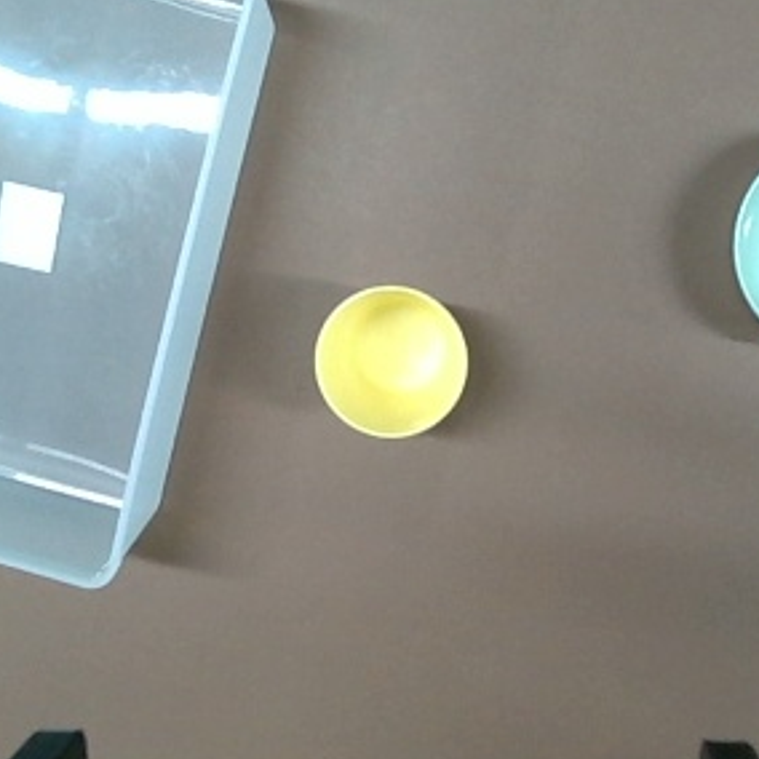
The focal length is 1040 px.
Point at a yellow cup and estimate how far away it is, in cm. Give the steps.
Location: (388, 348)
Edges: (316, 362), (466, 362)
Apparent span = 466 − 316 = 150 px
Actual span ≈ 8.1 cm
Distance = focal length × actual span / apparent span = 1040 × 8.1 / 150 = 56.2 cm
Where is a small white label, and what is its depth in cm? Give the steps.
Location: (28, 223)
Edges: (20, 265), (34, 189)
Apparent span = √((34 − 20)² + (265 − 189)²) = 77 px
Actual span ≈ 4.4 cm
Distance = focal length × actual span / apparent span = 1040 × 4.4 / 77 = 59.4 cm
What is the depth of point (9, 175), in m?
0.59
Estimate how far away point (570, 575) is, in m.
0.62
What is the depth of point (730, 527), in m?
0.62
